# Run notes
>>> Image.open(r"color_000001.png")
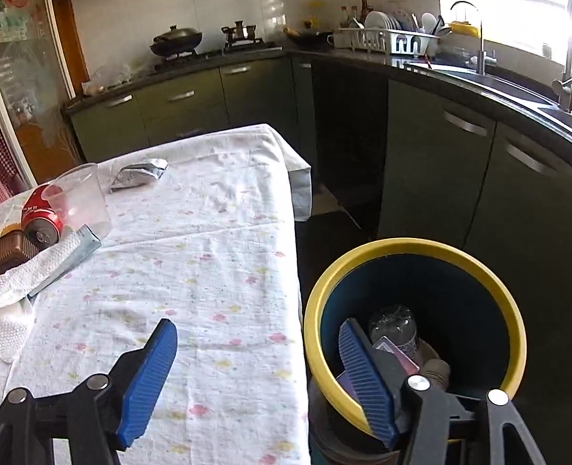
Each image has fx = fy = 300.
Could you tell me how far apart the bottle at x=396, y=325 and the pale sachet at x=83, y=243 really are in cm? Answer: 37.1
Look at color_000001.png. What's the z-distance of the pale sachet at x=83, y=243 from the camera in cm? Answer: 26.5
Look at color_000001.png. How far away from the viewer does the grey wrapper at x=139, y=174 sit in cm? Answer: 39.3
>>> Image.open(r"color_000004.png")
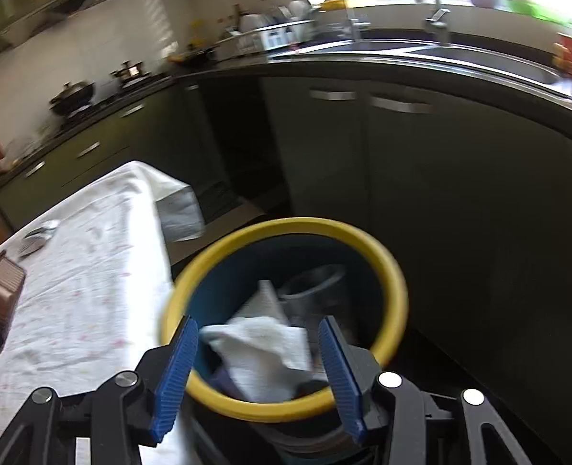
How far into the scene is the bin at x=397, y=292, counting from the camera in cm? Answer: 24.0
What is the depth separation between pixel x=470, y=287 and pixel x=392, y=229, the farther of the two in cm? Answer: 15.6
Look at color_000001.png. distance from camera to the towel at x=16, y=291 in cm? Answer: 19.5
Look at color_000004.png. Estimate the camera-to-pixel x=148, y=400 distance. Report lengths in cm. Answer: 6.6
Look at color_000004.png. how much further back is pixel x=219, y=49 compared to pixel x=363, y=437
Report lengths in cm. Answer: 127.8
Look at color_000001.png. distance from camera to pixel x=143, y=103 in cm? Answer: 133.7
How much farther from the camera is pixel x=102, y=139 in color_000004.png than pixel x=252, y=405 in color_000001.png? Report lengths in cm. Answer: 115.8
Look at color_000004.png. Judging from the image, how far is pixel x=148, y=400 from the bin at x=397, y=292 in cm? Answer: 22.1
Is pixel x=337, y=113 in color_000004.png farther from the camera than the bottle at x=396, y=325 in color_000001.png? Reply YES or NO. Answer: YES
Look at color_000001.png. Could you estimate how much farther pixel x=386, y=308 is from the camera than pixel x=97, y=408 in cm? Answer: 30.0
